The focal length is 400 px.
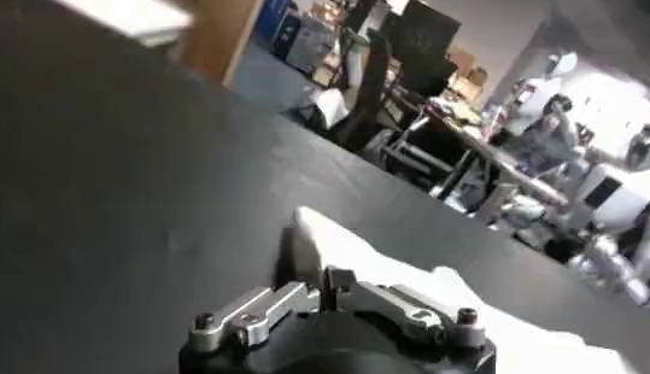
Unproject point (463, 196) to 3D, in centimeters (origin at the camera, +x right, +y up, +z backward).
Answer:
(111.0, -7.1, -325.9)

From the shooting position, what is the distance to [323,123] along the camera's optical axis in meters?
3.555

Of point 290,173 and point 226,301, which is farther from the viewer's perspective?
point 290,173

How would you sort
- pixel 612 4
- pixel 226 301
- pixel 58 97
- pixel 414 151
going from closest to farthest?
pixel 226 301
pixel 58 97
pixel 414 151
pixel 612 4

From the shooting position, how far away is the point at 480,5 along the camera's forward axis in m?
6.681

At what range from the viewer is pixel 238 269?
246mm

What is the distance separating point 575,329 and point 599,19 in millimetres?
7520

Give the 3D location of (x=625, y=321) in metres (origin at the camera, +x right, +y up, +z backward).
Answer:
(0.417, -0.187, -0.576)

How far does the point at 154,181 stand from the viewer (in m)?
0.277

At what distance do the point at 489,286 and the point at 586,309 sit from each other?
0.681 ft

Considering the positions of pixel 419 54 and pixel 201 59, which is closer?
pixel 201 59

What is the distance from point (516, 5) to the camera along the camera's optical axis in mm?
6524

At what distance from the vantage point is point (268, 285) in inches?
9.74

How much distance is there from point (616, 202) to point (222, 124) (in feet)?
7.004

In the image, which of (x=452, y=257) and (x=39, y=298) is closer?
(x=39, y=298)

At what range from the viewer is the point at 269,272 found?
260mm

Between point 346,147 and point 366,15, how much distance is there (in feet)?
6.114

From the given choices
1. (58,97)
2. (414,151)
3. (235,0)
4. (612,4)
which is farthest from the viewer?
(612,4)

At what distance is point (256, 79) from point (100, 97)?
4.446 m

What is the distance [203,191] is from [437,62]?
2208 millimetres

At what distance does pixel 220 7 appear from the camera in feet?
3.481

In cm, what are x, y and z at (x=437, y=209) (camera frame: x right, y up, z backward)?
(15.7, -3.1, -57.1)

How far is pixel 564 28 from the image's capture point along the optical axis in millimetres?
6399
